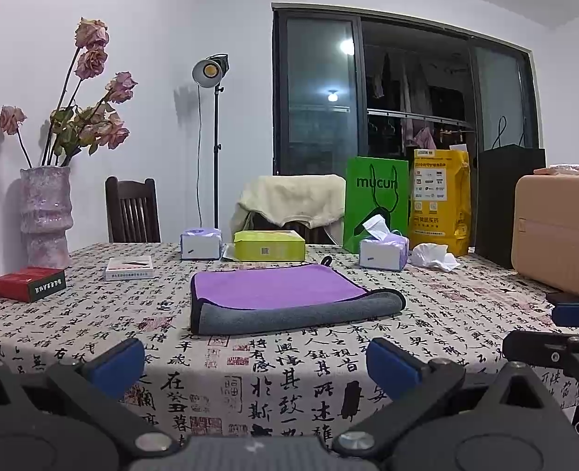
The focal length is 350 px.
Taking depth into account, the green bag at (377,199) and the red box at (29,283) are 85.2 centimetres apart.
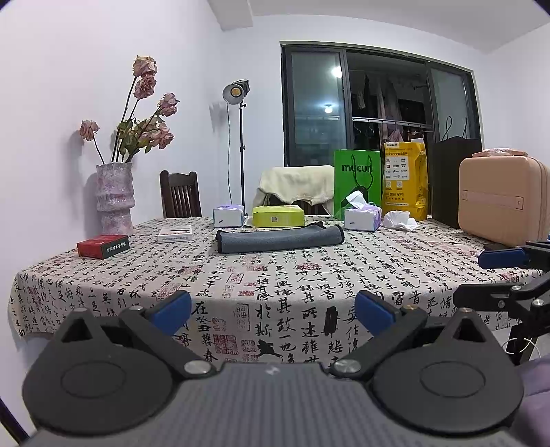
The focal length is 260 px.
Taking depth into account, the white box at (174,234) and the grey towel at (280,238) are 29.8 centimetres apart.
